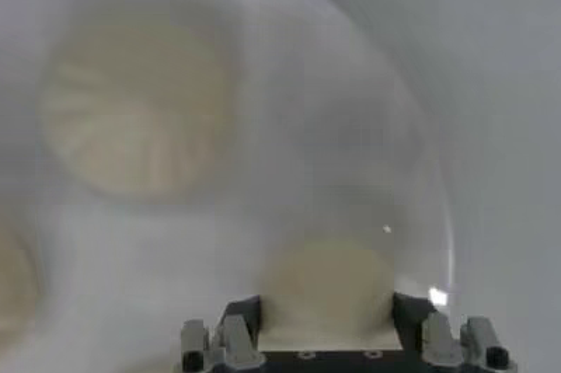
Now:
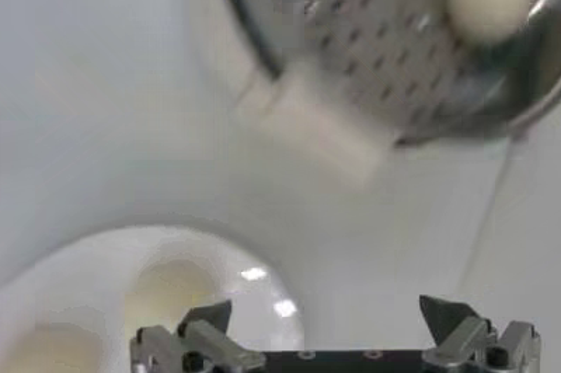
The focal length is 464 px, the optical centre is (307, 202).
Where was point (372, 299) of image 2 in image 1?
[520, 52]
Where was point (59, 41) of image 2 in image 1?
out of view
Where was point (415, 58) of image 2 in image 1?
out of view
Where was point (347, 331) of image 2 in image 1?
[490, 119]
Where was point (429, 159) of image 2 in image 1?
out of view
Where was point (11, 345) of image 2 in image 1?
out of view
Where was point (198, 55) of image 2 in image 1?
out of view
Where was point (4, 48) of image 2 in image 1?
out of view
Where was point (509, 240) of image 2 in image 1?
out of view
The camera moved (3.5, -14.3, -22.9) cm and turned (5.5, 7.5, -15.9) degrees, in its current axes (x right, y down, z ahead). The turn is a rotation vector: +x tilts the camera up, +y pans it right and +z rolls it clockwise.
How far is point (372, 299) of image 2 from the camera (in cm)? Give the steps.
Same point in image 1: (520, 52)
Lens distortion: small
With the camera's turn undone = (520, 52) rotated by (-5.5, -7.5, 15.9) degrees = (472, 157)
Parallax in y = 157 - 299 = -142 px
Pixels from centre = 157 - 202 = -45 px
Depth = (focal length * move down - pixels from centre * move ahead) / parallax = (464 * (-14.3) - (-45) * (-22.9)) / (-142) = (-6635.2 - 1030.5) / (-142) = -7665.7 / (-142) = 54.0 cm
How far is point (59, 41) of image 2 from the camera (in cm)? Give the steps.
Same point in image 1: out of view, so can't triangulate
Depth by eye ≈ 38.8 cm
